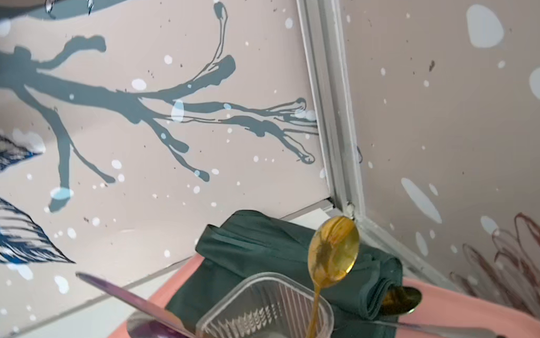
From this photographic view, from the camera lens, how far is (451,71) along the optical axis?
1.208ft

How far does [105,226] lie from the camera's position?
51.3cm

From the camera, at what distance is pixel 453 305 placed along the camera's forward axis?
1.215 ft

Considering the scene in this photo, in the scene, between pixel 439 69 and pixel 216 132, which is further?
pixel 216 132

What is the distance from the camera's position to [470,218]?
1.347 feet

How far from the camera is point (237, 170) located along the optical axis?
0.578 meters

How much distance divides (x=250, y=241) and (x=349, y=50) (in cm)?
27.3

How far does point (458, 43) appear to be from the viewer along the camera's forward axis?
0.353 meters

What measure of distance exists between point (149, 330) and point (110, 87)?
34.2cm

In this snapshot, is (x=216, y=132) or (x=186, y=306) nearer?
(x=186, y=306)

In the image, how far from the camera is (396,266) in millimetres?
403

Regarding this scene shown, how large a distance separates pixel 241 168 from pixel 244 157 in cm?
1.7

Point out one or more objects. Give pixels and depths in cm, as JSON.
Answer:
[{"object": "gold spoon", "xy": [334, 249], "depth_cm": 26.4}, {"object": "folded green cloth", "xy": [251, 249], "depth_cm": 46.8}]

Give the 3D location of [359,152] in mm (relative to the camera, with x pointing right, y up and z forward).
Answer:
(130, 22, 571)

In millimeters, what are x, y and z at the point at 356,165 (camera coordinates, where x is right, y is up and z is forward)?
(129, 5, 588)

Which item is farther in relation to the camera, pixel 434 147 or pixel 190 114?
pixel 190 114

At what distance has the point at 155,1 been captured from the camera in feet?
1.495

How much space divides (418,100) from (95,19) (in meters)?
0.397
